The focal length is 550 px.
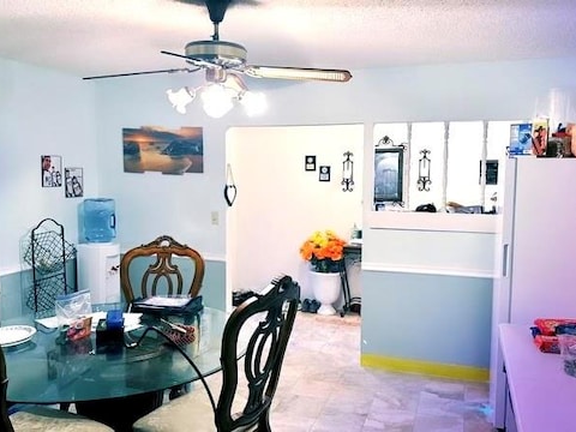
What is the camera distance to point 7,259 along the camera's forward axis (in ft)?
12.4

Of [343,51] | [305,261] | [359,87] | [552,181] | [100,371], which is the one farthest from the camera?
[305,261]

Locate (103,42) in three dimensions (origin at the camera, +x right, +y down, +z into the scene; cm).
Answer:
(-106, -99, 313)

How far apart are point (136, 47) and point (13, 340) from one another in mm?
1807

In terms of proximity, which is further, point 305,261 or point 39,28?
point 305,261

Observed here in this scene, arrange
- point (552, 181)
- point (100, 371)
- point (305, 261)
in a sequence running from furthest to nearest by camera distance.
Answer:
point (305, 261)
point (552, 181)
point (100, 371)

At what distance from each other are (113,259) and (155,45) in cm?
185

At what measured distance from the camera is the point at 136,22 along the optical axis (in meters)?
2.70

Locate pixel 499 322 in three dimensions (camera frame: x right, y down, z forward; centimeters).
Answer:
(112, 56, 289)

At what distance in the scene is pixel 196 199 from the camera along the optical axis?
4.36 meters

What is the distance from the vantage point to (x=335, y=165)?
5399 mm

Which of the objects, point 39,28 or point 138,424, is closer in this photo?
point 138,424

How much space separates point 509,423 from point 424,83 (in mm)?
2179

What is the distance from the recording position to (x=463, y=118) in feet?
12.0

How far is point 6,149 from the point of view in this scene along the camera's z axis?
12.1ft

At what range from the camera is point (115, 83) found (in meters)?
4.42

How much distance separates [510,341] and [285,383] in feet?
5.74

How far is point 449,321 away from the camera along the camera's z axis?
3799 millimetres

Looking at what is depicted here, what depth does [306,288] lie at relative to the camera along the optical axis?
5.61 metres

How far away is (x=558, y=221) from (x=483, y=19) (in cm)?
106

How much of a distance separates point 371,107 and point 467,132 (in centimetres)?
86

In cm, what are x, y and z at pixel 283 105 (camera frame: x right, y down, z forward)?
(-3, -82, 404)

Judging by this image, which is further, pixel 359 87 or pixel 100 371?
pixel 359 87
